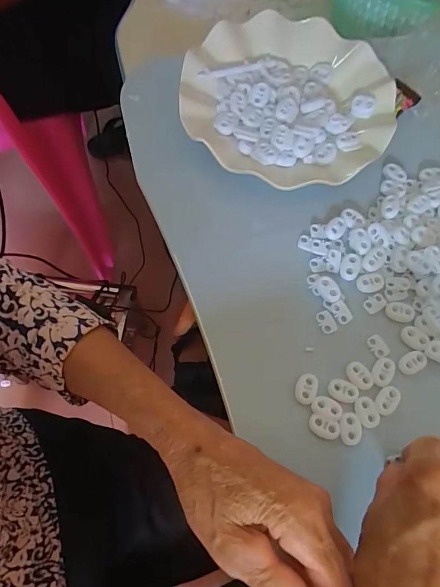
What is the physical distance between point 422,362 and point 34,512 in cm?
34.0

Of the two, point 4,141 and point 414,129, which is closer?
point 414,129

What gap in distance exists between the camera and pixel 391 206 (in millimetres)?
340

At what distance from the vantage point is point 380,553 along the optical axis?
167 mm

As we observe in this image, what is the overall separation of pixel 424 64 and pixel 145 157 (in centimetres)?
29.4

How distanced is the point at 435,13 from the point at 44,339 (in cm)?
44.9

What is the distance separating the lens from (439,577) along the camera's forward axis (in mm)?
150

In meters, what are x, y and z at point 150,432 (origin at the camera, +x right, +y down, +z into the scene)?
(-0.041, 0.085, 0.231)

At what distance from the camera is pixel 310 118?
36.2 cm

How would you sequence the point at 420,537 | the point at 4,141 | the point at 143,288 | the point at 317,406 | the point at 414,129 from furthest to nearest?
the point at 143,288, the point at 4,141, the point at 414,129, the point at 317,406, the point at 420,537

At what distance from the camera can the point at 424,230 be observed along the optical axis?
324 millimetres

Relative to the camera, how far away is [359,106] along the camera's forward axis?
0.374 m

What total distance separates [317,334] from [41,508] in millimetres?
285

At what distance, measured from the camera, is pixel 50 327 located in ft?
0.916

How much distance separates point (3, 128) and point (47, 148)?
8.3cm

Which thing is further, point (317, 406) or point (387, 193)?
point (387, 193)

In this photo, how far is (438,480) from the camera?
173mm

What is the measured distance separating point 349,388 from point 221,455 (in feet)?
0.384

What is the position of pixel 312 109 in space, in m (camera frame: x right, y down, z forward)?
(0.080, -0.152, 0.365)

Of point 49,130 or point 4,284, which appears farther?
point 49,130

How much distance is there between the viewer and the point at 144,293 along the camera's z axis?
3.961 ft

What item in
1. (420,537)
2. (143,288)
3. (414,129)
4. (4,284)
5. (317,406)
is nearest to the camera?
(420,537)

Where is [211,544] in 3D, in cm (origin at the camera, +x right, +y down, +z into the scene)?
(-0.4, 12.6, 18.3)
